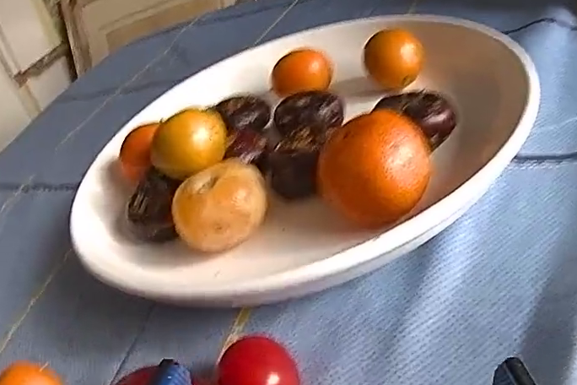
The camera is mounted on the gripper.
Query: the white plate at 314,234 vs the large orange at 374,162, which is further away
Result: the white plate
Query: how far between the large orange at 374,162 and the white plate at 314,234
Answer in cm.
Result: 4.9 cm
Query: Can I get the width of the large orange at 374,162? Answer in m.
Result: 0.044 m
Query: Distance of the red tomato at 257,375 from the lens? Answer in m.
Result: 0.162 m
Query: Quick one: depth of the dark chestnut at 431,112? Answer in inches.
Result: 9.4 in
